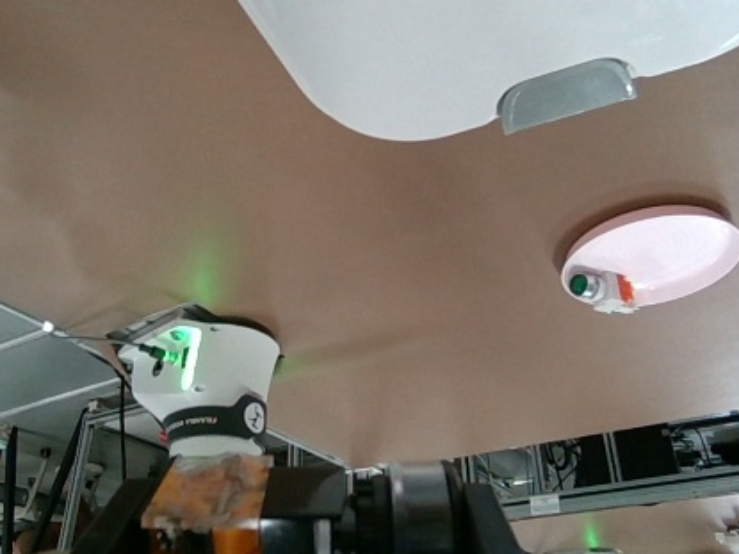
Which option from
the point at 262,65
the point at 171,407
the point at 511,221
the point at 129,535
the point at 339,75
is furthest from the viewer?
the point at 171,407

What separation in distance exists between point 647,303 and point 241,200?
484mm

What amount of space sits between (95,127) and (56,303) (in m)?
0.330

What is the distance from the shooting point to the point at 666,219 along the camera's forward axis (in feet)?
2.232

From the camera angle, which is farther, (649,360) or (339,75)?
(649,360)

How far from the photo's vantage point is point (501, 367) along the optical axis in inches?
39.62

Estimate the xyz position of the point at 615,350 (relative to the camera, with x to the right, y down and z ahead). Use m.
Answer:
(0.340, 0.101, 0.966)

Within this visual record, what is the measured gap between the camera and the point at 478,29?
11.85 inches

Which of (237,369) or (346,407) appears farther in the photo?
(346,407)

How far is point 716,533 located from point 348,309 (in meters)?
1.933

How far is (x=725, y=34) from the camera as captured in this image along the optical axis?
0.308 metres

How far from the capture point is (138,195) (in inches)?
25.04

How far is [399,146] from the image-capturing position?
23.23 inches

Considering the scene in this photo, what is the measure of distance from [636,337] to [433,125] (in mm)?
683

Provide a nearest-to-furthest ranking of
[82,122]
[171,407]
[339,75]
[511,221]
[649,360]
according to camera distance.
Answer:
[339,75]
[82,122]
[511,221]
[171,407]
[649,360]

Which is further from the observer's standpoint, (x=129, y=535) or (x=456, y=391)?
(x=456, y=391)

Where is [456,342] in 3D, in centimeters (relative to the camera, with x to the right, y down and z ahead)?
(11.6, 8.8, 93.0)

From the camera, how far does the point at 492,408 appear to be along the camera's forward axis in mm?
1154

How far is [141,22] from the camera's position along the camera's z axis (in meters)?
0.470

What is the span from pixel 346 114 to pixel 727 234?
0.518 m

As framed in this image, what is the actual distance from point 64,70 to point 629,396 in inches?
37.62

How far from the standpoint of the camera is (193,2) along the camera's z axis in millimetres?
457

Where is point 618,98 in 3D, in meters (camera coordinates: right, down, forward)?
(0.119, -0.086, 0.333)
